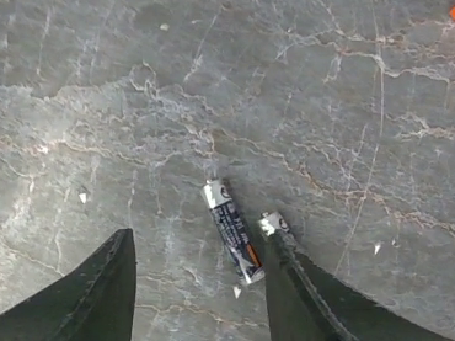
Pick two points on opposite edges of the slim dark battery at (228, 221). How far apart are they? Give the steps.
Actual span ≈ 4.3 cm
Opposite edges: (211, 180), (254, 280)
Apparent span = √((254 - 211)² + (280 - 180)²) = 109 px
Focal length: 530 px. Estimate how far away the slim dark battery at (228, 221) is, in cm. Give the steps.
Depth = focal length × actual span / apparent span = 530 × 4.3 / 109 = 20.9 cm
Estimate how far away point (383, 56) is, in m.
0.209
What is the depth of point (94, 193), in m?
0.214
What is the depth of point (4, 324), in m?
0.083
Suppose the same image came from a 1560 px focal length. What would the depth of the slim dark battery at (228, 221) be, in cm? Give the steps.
Depth = focal length × actual span / apparent span = 1560 × 4.3 / 109 = 61.5 cm
